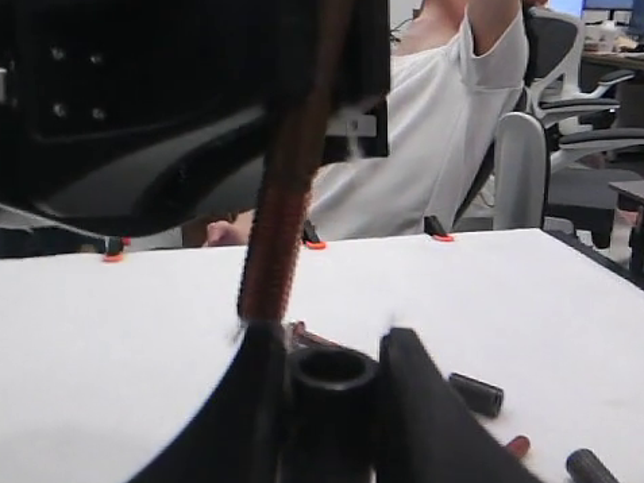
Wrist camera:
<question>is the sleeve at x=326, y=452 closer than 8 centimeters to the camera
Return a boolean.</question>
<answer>False</answer>
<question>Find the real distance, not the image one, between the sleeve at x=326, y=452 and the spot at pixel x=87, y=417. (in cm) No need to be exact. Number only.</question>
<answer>33</answer>
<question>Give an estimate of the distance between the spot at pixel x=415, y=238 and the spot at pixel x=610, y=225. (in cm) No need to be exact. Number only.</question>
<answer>127</answer>
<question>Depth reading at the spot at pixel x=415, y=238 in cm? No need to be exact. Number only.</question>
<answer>69</answer>
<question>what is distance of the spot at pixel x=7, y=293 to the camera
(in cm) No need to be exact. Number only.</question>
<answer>54</answer>
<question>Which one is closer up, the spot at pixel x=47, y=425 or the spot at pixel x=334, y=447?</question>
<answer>spot at pixel x=334, y=447</answer>
